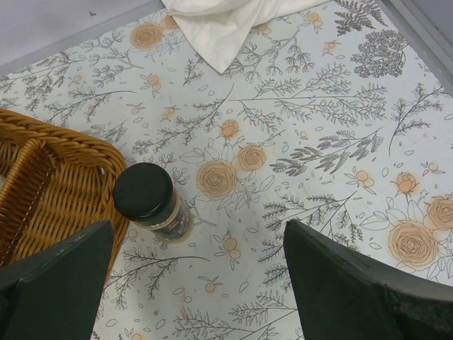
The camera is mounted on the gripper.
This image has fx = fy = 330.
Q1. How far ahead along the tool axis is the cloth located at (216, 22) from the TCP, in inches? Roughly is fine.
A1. It's 12in.

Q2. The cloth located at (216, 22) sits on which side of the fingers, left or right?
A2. Right.

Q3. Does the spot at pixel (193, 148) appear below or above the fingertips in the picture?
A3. The spot at pixel (193, 148) appears above the fingertips in the picture.

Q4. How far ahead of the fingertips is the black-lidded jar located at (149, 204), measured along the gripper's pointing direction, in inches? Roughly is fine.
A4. Something like 2in.

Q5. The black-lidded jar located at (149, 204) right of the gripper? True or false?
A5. false

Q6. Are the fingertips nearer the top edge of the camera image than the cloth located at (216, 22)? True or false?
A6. False.

